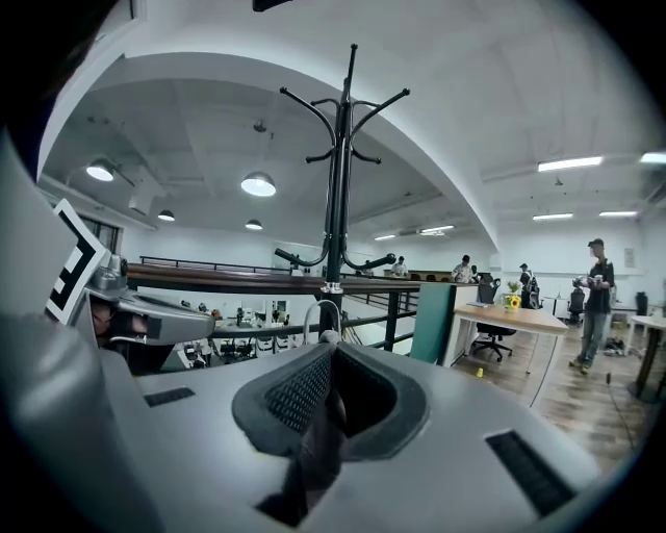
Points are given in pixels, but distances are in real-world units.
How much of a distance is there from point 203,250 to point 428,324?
21.366ft

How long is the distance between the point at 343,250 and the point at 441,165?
1.788m

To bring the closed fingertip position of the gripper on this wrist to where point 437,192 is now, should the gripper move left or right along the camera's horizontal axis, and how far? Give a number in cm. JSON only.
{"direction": "right", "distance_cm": 267.9}

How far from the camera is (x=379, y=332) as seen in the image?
4009 mm

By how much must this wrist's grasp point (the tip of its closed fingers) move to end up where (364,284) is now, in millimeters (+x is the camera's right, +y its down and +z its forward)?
(178, 47, 712)

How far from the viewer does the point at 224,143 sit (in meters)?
2.169

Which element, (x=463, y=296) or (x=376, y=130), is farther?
(x=463, y=296)

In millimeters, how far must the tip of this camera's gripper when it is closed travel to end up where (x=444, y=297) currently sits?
1428

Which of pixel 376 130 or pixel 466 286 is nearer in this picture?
pixel 376 130

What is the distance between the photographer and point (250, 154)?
8.540 feet

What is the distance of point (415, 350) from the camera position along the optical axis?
0.911 m

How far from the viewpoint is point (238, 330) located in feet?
1.758

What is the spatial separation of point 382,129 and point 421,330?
1.510 m

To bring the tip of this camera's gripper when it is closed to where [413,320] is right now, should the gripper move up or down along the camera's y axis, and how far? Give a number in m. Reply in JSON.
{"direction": "down", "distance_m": 1.197}

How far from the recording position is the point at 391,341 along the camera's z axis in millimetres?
945

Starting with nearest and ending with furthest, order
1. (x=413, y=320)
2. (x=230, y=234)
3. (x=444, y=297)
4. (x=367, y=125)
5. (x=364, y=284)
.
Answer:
(x=364, y=284) < (x=367, y=125) < (x=444, y=297) < (x=413, y=320) < (x=230, y=234)

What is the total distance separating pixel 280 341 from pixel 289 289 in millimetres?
5796

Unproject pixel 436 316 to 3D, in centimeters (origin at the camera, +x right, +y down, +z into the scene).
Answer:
(81.3, 39.9, 106.6)

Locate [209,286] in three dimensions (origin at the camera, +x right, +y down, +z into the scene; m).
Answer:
(-0.434, 0.074, 0.472)

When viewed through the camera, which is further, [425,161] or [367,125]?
[425,161]

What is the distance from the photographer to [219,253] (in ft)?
16.254

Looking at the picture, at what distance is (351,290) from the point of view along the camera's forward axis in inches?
30.48

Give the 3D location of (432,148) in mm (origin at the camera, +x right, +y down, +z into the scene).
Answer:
(1006, -1185, 1205)

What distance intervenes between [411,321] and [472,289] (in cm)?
196.5

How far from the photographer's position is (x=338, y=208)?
350 mm

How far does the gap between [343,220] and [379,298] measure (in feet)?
13.783

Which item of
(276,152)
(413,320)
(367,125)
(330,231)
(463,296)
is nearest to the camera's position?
(330,231)
